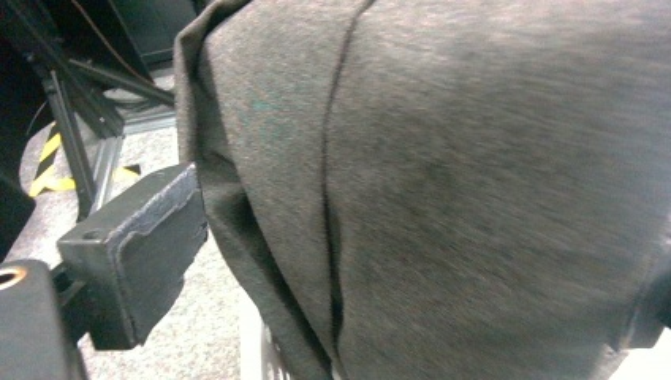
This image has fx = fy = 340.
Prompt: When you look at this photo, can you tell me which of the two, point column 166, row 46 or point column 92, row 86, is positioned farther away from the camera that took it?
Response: point column 166, row 46

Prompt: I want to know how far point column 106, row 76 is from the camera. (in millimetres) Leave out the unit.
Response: 1120

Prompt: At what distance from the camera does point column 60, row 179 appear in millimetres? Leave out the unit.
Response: 1116

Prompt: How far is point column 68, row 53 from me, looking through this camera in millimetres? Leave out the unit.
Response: 1049

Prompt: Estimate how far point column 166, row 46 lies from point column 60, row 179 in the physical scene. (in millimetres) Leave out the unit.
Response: 623

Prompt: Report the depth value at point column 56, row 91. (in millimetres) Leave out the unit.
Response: 1002

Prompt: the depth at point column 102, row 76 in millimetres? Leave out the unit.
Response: 1113

